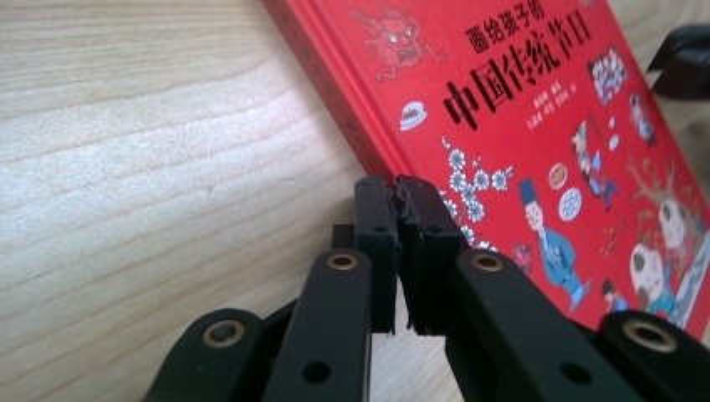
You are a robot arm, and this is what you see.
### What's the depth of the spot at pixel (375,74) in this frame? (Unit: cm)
roughly 9.9 cm

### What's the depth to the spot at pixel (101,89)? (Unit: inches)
roughly 3.3 in

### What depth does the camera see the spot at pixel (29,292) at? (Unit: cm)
roughly 7.1 cm

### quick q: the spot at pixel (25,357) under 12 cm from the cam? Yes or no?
yes

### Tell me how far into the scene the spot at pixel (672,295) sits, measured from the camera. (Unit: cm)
roughly 16.2 cm

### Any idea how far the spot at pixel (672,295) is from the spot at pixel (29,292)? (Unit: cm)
roughly 22.8 cm

